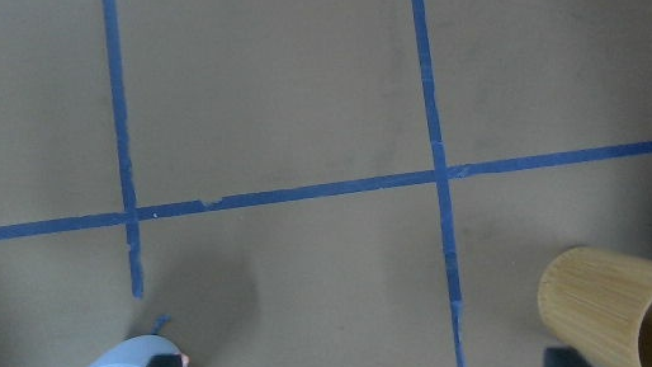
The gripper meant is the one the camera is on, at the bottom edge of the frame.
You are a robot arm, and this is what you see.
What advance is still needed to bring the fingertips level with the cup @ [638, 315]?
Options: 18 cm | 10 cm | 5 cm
18 cm
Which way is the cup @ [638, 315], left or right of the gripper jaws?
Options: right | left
right
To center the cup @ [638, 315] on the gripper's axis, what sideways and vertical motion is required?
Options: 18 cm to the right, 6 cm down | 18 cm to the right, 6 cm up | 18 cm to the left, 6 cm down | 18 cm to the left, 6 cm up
18 cm to the right, 6 cm down
